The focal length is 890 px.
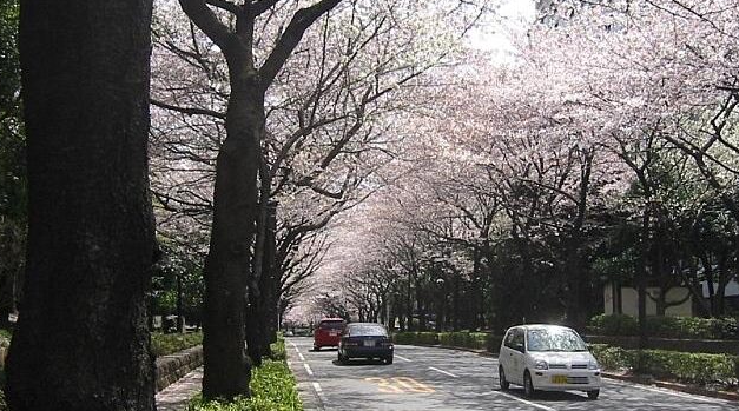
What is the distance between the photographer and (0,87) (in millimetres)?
15025

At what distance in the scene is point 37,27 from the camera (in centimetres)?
394

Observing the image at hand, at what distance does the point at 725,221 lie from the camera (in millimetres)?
32428

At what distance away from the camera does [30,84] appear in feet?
12.8

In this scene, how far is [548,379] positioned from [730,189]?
36.0 ft

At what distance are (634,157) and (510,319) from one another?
1335 cm

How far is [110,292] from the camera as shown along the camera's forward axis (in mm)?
3742

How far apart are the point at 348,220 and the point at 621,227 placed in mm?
17556

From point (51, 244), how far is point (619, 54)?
1832 cm

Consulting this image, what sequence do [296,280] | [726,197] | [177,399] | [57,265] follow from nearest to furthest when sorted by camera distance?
1. [57,265]
2. [177,399]
3. [726,197]
4. [296,280]

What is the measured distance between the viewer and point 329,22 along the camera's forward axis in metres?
18.5

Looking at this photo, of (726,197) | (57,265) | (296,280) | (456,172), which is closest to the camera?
(57,265)

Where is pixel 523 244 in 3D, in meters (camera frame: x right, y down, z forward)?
(5.99, 1.51, 34.33)

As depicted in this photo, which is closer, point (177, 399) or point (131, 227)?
point (131, 227)

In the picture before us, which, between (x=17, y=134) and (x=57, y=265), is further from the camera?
(x=17, y=134)

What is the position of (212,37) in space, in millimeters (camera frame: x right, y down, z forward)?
(-1735, -1866, 9771)

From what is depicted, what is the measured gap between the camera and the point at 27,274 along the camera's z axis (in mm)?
3801

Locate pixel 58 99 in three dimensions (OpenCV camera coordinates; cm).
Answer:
(-135, -46, 383)

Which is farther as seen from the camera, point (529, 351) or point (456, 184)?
point (456, 184)

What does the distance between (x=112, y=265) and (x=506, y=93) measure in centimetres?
2379

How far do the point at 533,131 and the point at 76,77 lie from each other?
24.2m

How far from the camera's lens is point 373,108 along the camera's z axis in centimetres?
2008

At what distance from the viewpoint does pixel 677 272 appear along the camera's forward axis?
34022 mm
